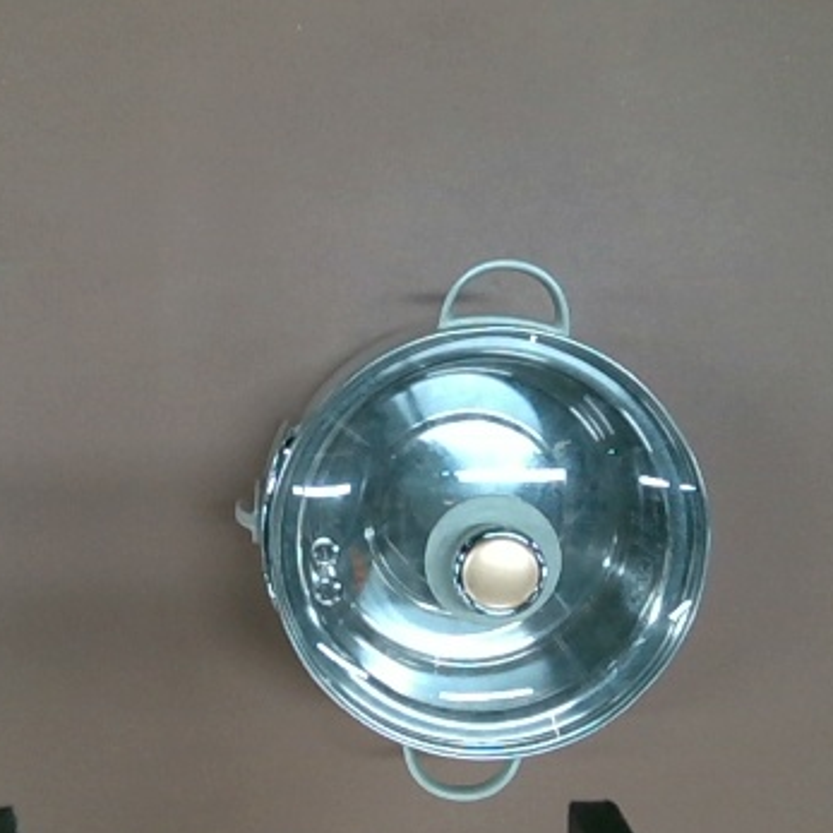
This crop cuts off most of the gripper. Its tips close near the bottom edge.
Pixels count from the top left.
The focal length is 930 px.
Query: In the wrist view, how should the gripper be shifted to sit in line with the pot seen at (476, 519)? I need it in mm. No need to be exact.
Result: Right 76 mm and up 3 mm
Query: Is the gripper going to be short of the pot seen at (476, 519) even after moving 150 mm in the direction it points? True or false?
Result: True
